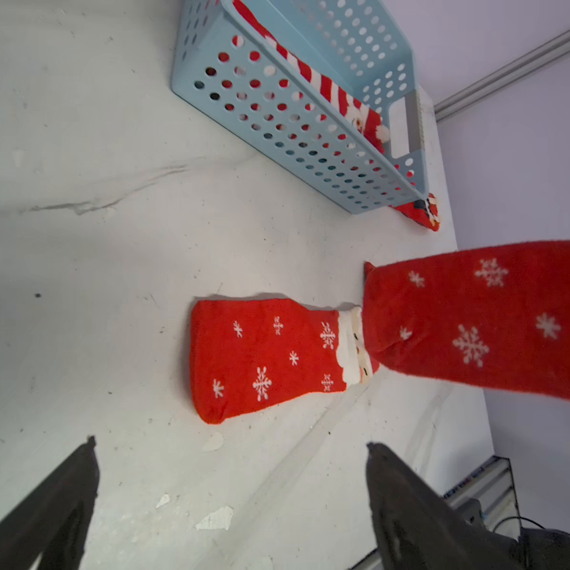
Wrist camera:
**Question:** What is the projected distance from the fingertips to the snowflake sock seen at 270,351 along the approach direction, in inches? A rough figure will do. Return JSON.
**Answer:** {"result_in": 6}

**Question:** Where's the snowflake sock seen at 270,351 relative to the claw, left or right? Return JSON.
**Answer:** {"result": "right"}

